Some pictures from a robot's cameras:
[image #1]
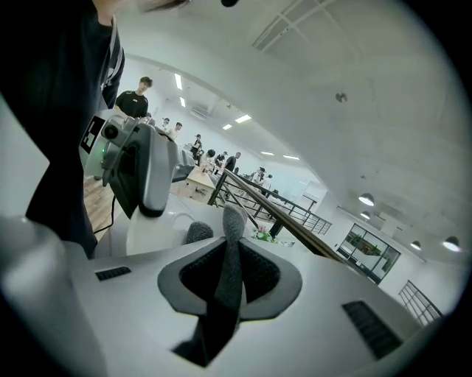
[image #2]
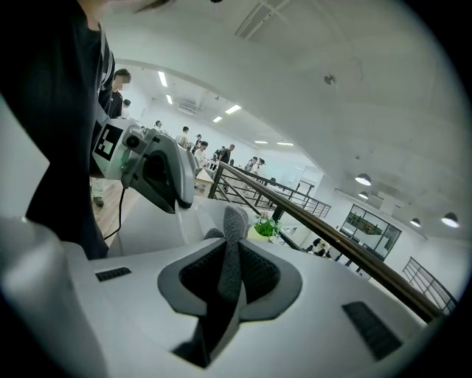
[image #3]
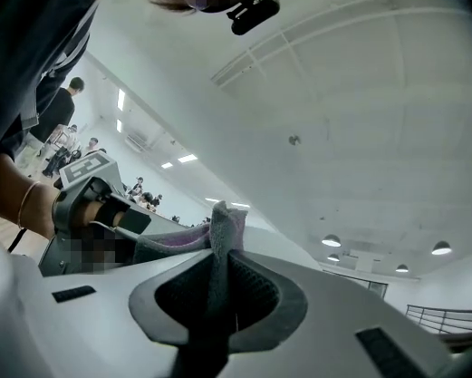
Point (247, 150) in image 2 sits 6.4 m from the camera.
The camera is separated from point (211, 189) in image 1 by 1.5 m.
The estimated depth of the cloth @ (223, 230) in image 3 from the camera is 0.1 m.
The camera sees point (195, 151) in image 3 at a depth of 2.1 m.
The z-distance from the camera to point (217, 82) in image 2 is 1.4 m.
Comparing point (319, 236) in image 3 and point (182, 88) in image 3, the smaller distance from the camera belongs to point (182, 88) in image 3.
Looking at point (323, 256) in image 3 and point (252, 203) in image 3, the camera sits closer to point (252, 203) in image 3.
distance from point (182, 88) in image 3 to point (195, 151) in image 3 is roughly 1.0 m
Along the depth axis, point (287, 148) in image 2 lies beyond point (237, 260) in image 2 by 5.3 m.
